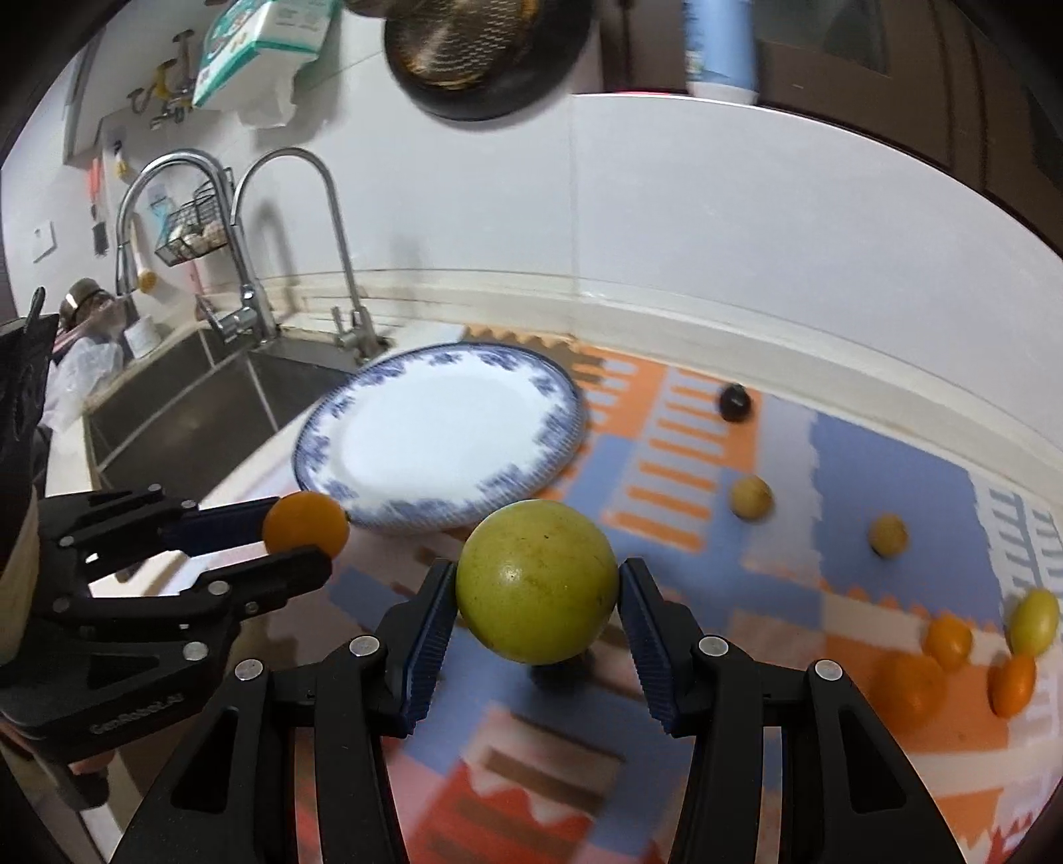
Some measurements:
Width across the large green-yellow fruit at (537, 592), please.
About 0.045 m across.

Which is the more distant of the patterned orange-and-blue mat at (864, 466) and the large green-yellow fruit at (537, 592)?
The patterned orange-and-blue mat.

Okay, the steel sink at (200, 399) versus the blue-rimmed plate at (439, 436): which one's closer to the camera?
I'd say the blue-rimmed plate.

